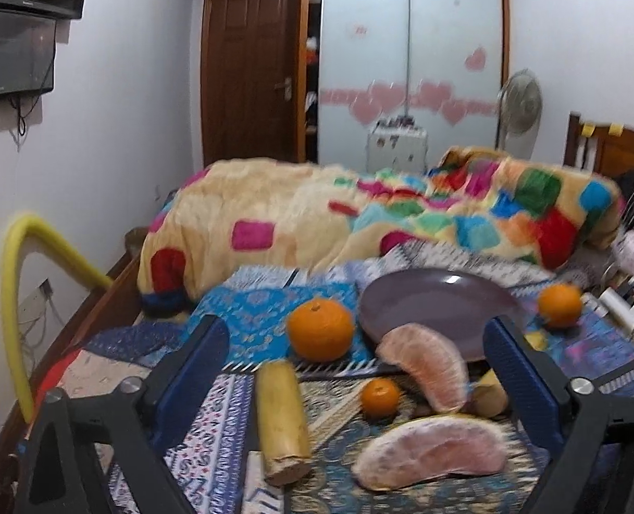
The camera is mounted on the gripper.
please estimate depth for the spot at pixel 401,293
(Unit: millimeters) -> roughly 391mm
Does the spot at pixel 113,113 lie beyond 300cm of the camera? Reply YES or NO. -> NO
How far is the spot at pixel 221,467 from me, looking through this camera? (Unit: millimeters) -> roughly 195mm
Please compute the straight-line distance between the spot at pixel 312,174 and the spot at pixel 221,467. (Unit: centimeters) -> roughly 97.4cm
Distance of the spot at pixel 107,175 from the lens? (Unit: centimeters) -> roughly 134.8cm
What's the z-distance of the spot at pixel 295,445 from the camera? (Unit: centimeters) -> roughly 19.0cm
